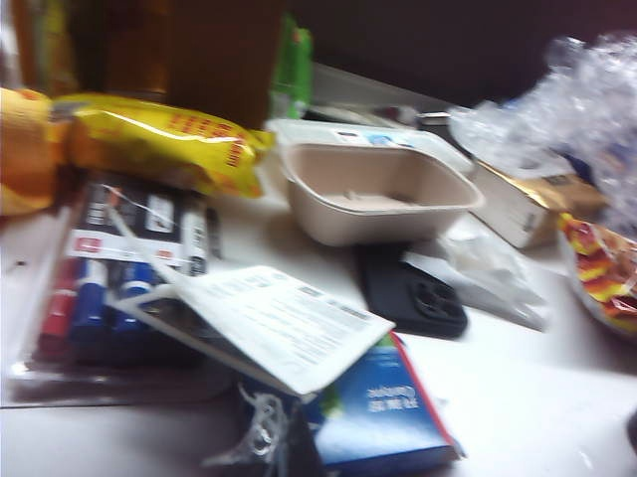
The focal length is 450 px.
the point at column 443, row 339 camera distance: 33 centimeters
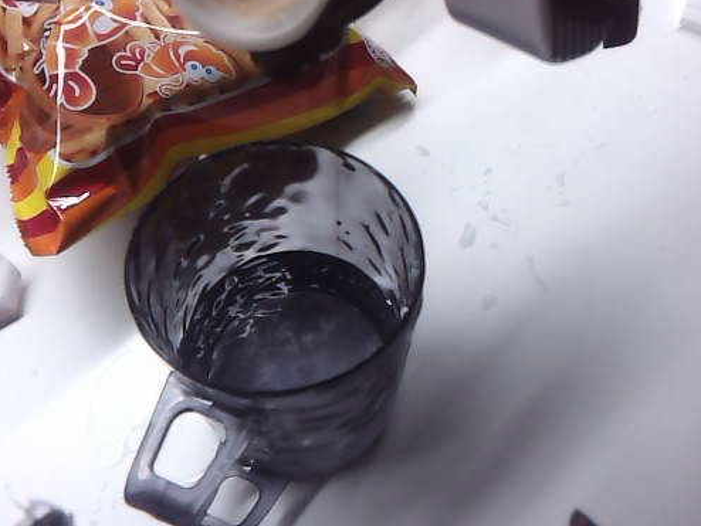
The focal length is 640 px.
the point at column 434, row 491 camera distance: 23 centimeters
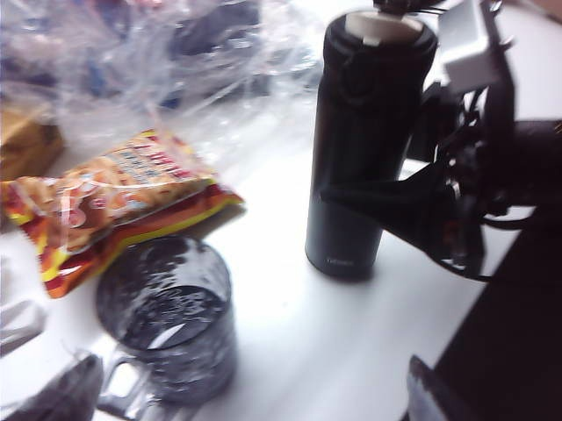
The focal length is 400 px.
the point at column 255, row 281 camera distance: 35 centimeters
